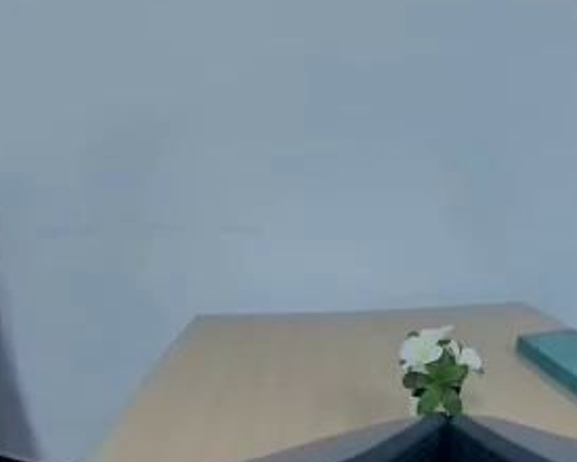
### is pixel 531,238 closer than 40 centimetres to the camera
no

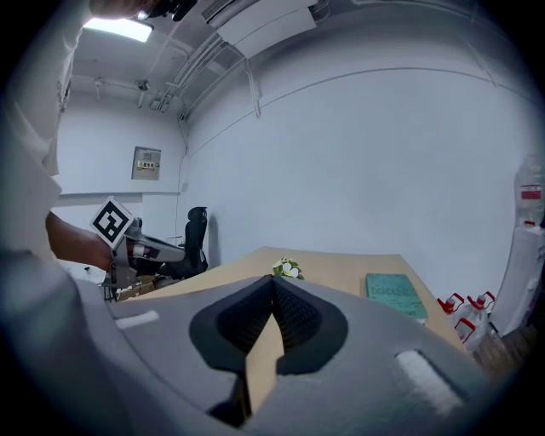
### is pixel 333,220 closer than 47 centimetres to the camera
no

